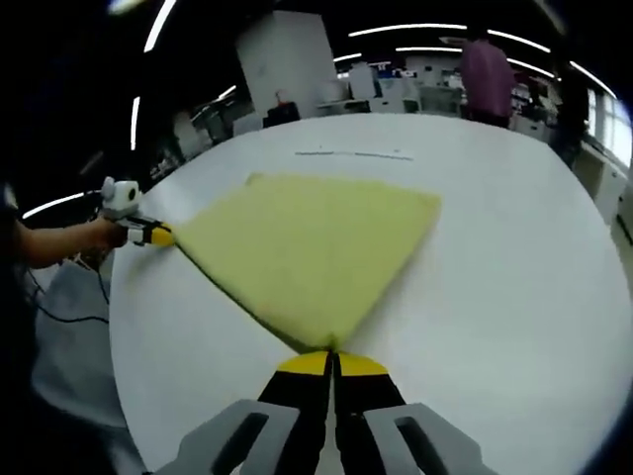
Q: Checking: how far is the spot at pixel x=412, y=272 from my camera right now, in centimeters? Use a full sentence.
A: From the lens, the spot at pixel x=412, y=272 is about 16.4 cm away.
Q: what depth is the spot at pixel x=248, y=387 at
Report lengths in centimeters. Use a full sentence.
A: From the lens, the spot at pixel x=248, y=387 is about 12.0 cm away.
Q: In this picture, how far from the camera is the spot at pixel x=258, y=194, in centimeters? Use a full sentence.
A: The z-distance from the camera to the spot at pixel x=258, y=194 is 33.3 cm.
Q: How far does the camera sit from the spot at pixel x=357, y=277, in centimeters? Use a full sentence.
A: The image puts the spot at pixel x=357, y=277 at a depth of 15.9 cm.
